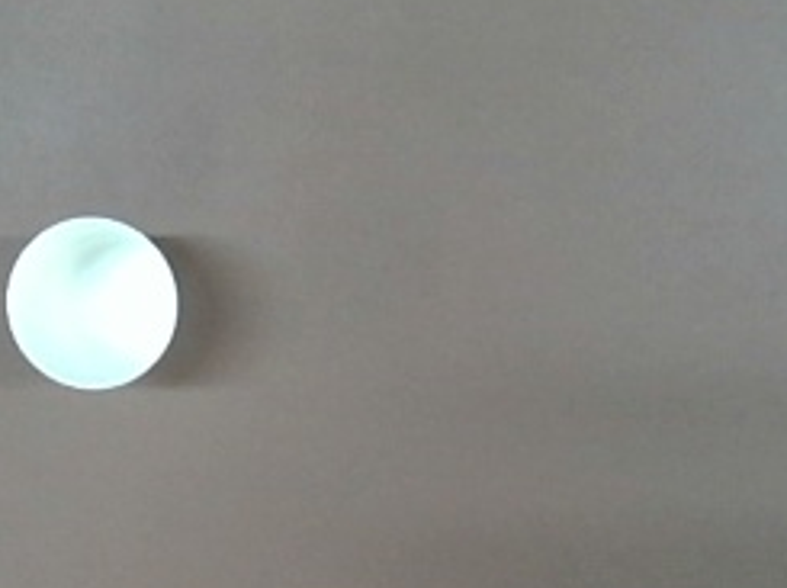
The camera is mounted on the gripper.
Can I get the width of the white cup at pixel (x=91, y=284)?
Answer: About 0.075m across.
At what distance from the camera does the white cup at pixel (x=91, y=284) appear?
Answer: That's 0.562m.
